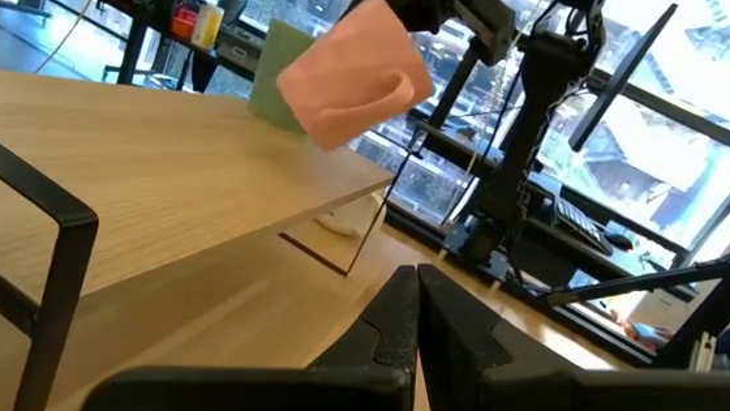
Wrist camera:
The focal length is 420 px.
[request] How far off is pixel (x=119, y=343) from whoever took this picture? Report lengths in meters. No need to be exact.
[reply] Roughly 0.31 meters
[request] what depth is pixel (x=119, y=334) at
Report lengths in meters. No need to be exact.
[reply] Roughly 0.31 meters
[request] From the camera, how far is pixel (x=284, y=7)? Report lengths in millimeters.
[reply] Roughly 3339 millimeters
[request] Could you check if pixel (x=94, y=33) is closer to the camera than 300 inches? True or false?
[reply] True
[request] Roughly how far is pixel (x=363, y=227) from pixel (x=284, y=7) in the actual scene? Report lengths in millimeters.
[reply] Roughly 3200 millimeters
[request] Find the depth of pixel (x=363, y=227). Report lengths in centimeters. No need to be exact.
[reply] Roughly 64 centimeters
